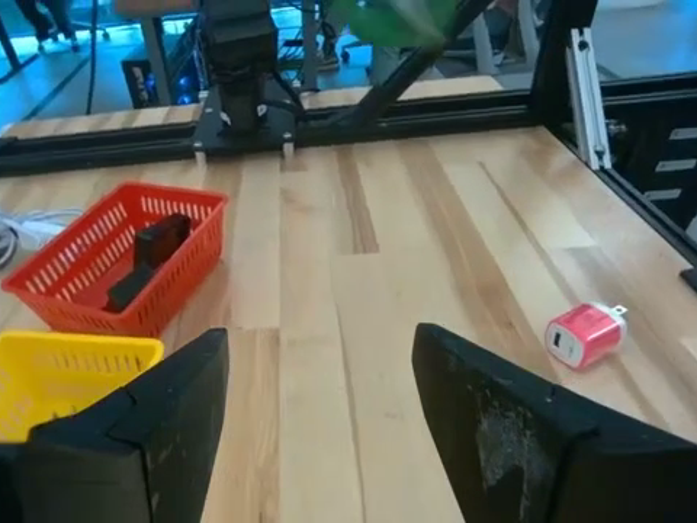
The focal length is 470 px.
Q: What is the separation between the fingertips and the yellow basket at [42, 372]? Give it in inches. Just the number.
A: 10.1
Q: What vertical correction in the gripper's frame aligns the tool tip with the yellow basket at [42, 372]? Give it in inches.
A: down by 4.4
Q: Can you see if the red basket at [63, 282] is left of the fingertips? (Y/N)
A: Y
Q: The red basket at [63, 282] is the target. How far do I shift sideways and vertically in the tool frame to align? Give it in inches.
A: left by 7.4, then down by 3.4
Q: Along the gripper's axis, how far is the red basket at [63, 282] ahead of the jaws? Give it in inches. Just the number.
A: 9.9
